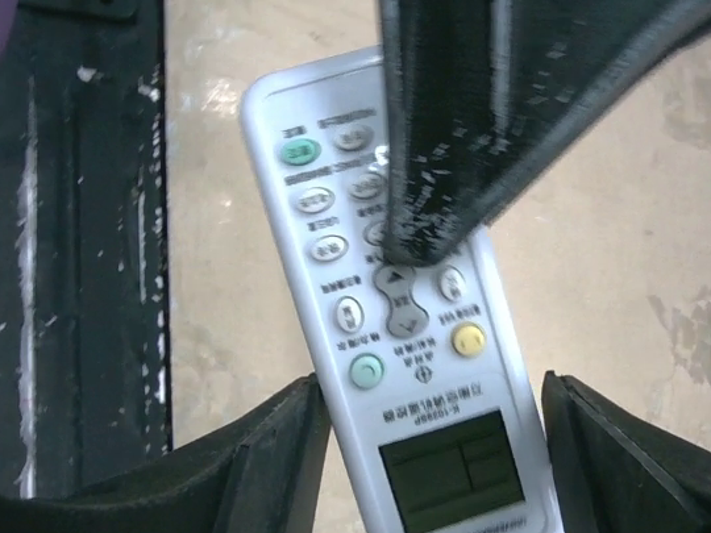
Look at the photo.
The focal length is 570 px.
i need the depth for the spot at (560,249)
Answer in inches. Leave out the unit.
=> 16.7
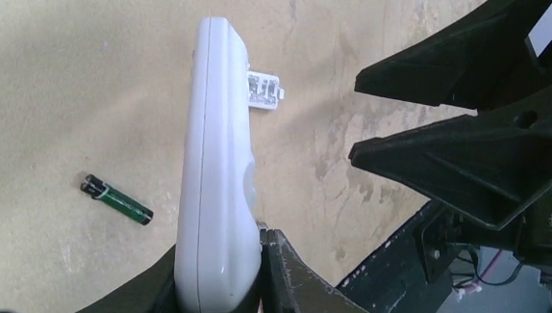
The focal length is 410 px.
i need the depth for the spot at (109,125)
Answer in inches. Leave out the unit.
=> 8.8
